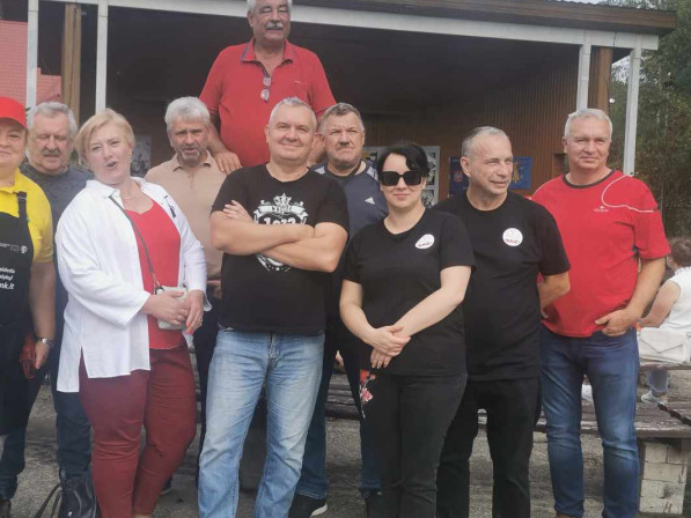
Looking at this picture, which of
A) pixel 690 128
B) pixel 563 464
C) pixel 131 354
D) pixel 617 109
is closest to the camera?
pixel 131 354

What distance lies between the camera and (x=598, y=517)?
4123 mm

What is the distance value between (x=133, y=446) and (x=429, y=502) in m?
1.17

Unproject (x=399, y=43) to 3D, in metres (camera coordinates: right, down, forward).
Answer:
(0.64, -2.60, 9.60)

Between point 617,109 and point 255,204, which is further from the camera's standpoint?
point 617,109

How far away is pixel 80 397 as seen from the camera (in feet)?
10.4

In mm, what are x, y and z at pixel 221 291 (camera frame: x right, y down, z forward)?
(-521, 138, 3301)

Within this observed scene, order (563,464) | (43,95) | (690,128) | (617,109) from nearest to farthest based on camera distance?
1. (563,464)
2. (690,128)
3. (43,95)
4. (617,109)

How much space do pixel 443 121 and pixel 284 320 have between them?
410 inches

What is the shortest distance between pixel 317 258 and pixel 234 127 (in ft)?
4.35

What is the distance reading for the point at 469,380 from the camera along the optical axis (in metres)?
3.20

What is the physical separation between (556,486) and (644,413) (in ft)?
2.79

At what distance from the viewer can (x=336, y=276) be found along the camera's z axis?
134 inches

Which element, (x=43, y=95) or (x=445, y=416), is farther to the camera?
(x=43, y=95)

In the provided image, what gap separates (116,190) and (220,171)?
28.6 inches

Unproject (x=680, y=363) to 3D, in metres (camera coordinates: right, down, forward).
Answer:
(2.37, 0.74, 5.94)

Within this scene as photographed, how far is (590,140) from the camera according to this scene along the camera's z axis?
3.46m

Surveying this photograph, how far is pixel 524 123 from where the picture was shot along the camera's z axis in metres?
10.7

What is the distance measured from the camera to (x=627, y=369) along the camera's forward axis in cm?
350

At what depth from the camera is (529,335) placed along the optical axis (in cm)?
320

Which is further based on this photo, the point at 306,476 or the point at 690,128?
the point at 690,128

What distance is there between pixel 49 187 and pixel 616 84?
31977 mm

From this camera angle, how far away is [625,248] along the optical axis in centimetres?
348
